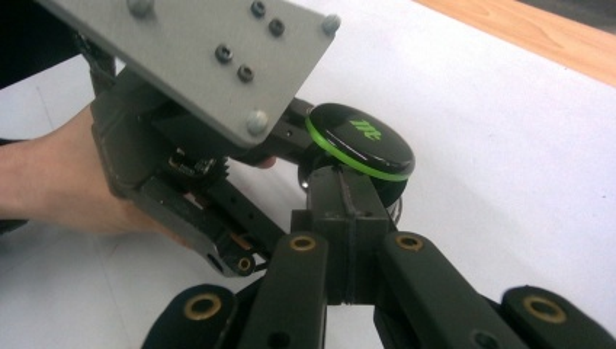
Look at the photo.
### Give the pixel coordinates of the lid.
(359, 143)

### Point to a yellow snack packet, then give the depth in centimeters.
Not visible

